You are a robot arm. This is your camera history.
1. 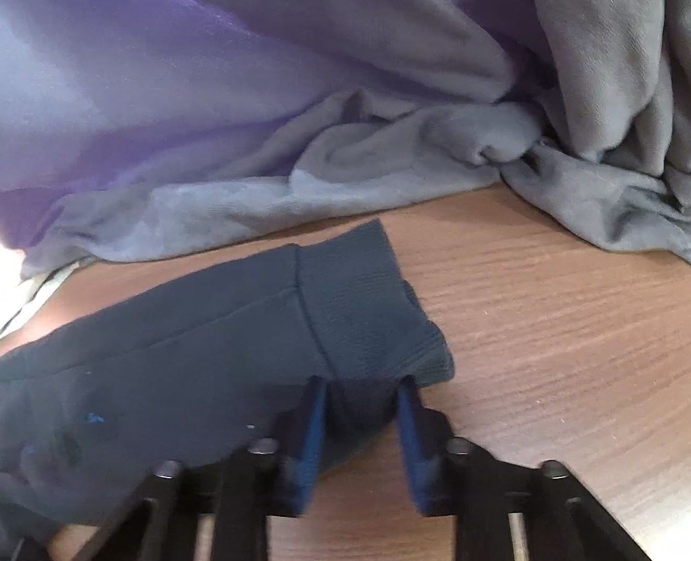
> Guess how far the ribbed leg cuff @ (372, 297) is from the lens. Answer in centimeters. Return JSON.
{"value_cm": 14.6}
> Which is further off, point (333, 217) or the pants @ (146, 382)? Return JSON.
{"value": "point (333, 217)"}
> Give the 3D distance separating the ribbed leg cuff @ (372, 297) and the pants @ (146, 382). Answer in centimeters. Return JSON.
{"value_cm": 13.1}
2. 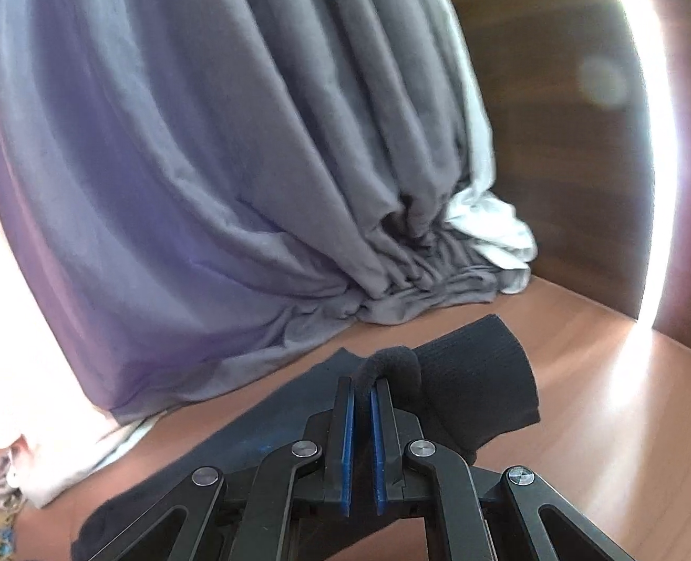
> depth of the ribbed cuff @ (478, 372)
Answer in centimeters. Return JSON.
{"value_cm": 13.0}
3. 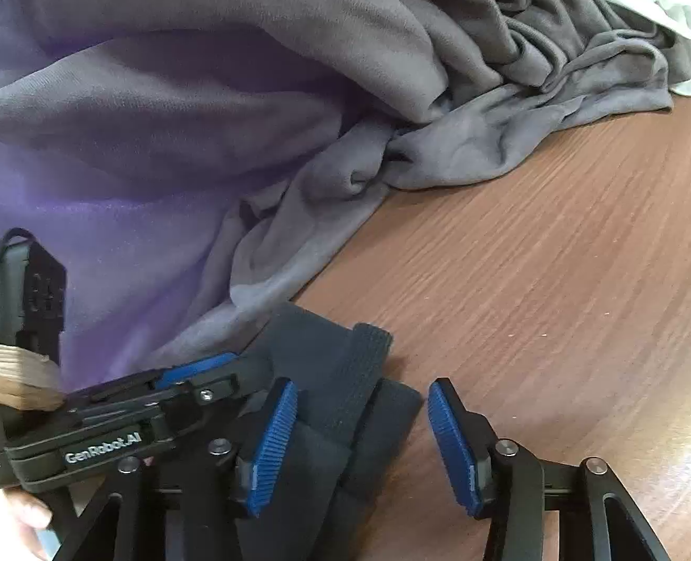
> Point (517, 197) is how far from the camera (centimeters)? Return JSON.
{"value_cm": 16.0}
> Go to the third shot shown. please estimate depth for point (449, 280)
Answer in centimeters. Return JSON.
{"value_cm": 15.8}
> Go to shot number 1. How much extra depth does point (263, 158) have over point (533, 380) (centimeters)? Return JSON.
{"value_cm": 8.9}
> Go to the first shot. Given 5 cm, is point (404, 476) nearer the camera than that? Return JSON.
{"value": false}
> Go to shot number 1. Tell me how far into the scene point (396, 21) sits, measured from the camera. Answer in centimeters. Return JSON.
{"value_cm": 11.3}
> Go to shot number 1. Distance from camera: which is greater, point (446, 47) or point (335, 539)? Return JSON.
{"value": "point (446, 47)"}
